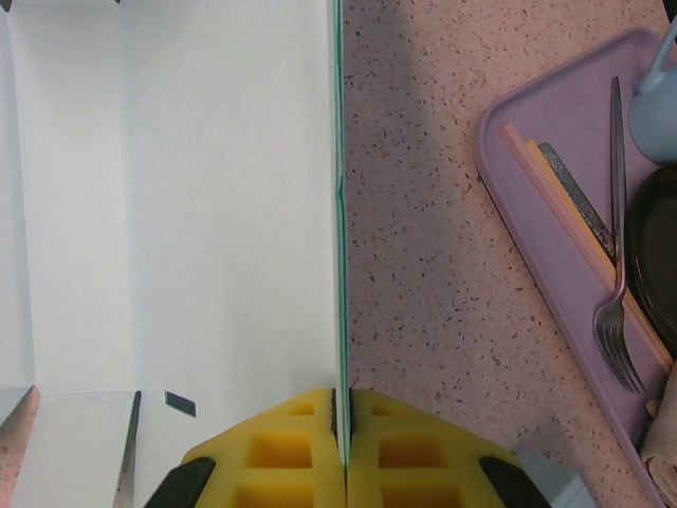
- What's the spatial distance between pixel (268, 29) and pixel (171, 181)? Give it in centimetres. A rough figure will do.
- roughly 6 centimeters
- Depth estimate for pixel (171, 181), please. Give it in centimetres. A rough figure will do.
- roughly 14 centimeters
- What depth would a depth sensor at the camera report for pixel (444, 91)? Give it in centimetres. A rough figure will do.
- roughly 25 centimeters
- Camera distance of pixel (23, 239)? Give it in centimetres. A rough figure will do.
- roughly 15 centimeters
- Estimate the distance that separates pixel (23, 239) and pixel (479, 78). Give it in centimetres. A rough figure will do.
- roughly 26 centimeters
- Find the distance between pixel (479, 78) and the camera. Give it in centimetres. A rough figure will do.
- roughly 26 centimeters
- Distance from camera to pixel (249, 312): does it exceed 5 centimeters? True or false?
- true
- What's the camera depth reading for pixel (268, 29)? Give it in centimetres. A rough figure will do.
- roughly 12 centimeters
